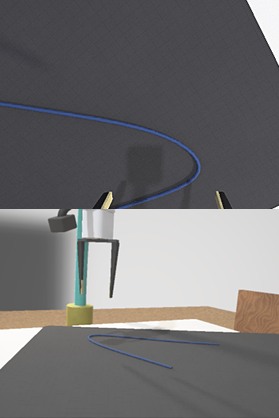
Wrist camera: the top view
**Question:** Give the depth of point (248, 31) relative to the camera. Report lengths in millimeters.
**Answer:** Somewhere near 193 mm.

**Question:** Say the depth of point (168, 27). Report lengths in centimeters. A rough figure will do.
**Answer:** 21 cm.

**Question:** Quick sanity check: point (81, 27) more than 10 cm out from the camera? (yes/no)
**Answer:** Yes

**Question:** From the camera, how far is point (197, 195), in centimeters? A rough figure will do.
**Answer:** About 23 cm.

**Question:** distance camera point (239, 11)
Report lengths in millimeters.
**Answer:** Roughly 191 mm.

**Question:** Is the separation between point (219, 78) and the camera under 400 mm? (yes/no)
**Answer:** Yes

